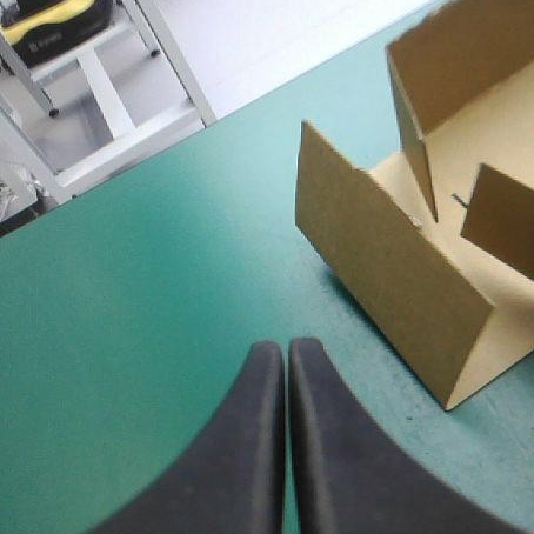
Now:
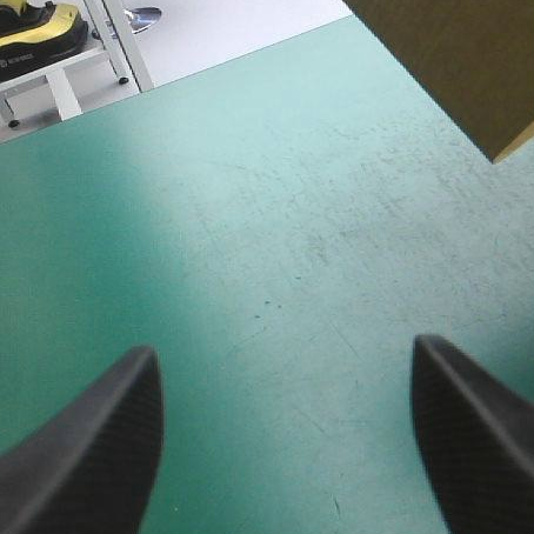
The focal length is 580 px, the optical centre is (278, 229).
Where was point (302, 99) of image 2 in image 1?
[368, 138]
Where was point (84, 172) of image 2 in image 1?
[136, 247]
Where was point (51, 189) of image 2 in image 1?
[104, 272]
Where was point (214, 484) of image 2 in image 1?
out of view
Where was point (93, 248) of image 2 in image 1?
[159, 358]
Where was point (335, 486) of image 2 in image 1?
out of view
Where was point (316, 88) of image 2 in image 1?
[383, 122]
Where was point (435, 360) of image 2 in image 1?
on the gripper
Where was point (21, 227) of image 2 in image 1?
[79, 325]
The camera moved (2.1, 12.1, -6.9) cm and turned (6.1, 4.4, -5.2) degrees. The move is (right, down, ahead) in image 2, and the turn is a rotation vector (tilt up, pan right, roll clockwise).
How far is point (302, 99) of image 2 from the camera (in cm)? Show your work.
Match in image 1: (368, 138)
Lens distortion: small
With the camera's turn undone = (368, 138) rotated by (-6.1, -4.4, 5.2) degrees = (327, 207)
Disparity in y = 207 - 99 = 108 px
Pixels from centre = 207 - 229 = -22 px
Depth = (focal length × move down - pixels from centre × move ahead) / disparity = (580 × 12.1 - (-22) × (-6.9)) / 108 = (7018 - 151.8) / 108 = 6866.2 / 108 = 63.6 cm
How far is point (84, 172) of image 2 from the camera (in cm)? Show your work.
Match in image 1: (136, 247)
Lens distortion: small
With the camera's turn undone = (136, 247) rotated by (-6.1, -4.4, 5.2) degrees = (83, 295)
Disparity in y = 295 - 172 = 123 px
Pixels from centre = 295 - 229 = 66 px
Depth = (focal length × move down - pixels from centre × move ahead) / disparity = (580 × 12.1 - 66 × (-6.9)) / 123 = (7018 - (-455.4)) / 123 = 7473.4 / 123 = 60.8 cm
